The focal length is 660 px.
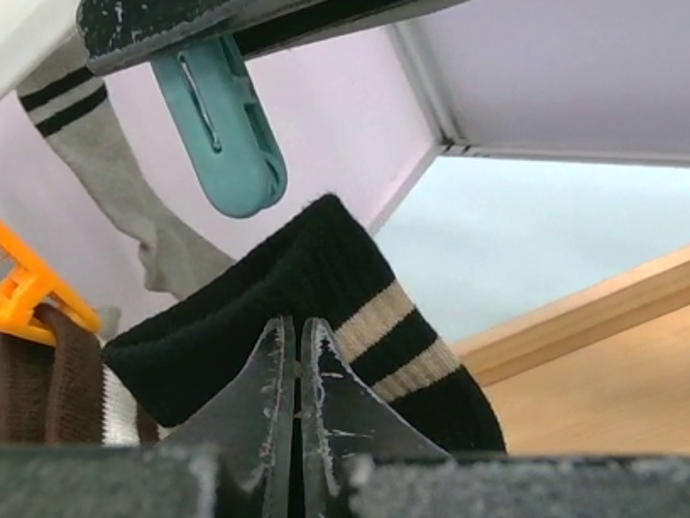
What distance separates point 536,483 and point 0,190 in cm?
58.5

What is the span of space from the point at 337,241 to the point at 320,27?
50mm

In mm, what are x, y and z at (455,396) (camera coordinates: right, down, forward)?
(27, 34, 167)

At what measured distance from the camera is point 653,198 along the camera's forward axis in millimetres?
649

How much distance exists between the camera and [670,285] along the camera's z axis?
0.531 meters

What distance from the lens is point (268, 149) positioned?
0.481ft

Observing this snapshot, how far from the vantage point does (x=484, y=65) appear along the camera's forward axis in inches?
31.31

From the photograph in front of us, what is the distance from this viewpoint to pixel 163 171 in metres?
0.642

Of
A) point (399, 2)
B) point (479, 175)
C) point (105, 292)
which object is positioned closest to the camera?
point (399, 2)

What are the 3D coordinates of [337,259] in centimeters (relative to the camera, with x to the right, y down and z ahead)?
(-0.2, 0.0, 15.6)

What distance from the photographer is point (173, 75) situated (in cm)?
14.0

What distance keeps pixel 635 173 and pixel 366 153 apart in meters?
0.304

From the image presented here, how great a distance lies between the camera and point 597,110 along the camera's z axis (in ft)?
2.436

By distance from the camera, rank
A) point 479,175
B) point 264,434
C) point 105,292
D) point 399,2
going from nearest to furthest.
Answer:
point 264,434 < point 399,2 < point 105,292 < point 479,175

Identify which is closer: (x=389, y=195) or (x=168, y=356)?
(x=168, y=356)

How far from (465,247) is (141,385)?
591 mm

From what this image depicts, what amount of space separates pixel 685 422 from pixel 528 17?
44.4cm

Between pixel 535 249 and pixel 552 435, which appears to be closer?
pixel 552 435

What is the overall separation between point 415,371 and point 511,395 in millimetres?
421

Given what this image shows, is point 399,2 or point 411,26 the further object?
point 411,26

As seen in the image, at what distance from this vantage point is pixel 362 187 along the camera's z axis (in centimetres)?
82.5

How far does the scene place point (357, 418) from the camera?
3.55 inches

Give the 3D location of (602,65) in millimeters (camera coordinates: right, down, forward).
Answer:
(267, -201, 699)
